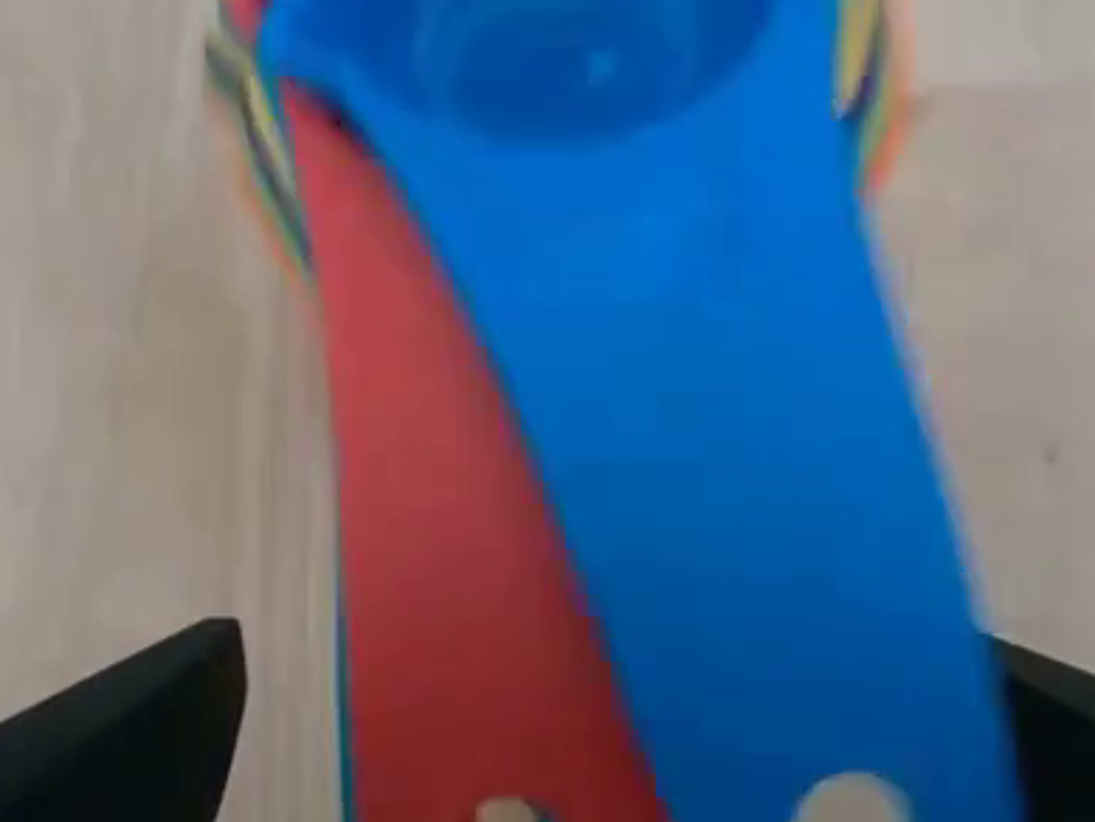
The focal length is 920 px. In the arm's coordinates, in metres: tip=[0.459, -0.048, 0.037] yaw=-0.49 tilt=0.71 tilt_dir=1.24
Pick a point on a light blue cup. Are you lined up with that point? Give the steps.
Light blue cup: pixel (598, 125)
Spot straight below the gripper: (567, 654)
Gap right in the picture ≈ 0.006 m
Gap up in the picture ≈ 0.042 m
Picture right, in the arm's axes = (cos(yaw), sin(yaw)) = (cos(-0.49), sin(-0.49)) = (0.882, -0.471)
Picture up, in the arm's axes = (-sin(yaw), cos(yaw)) = (0.471, 0.882)
Move = gap right * picture right + gap up * picture up = 0.006 * (0.882, -0.471) + 0.042 * (0.471, 0.882) = (0.025, 0.034) m
New position = tip + move = (0.459, -0.048) + (0.025, 0.034) = (0.484, -0.014) m
Distance to move = sqrt(0.025^2 + 0.034^2) = 0.042 m
Lined up (within 0.02 m)? 0.042 >= 0.02, so no
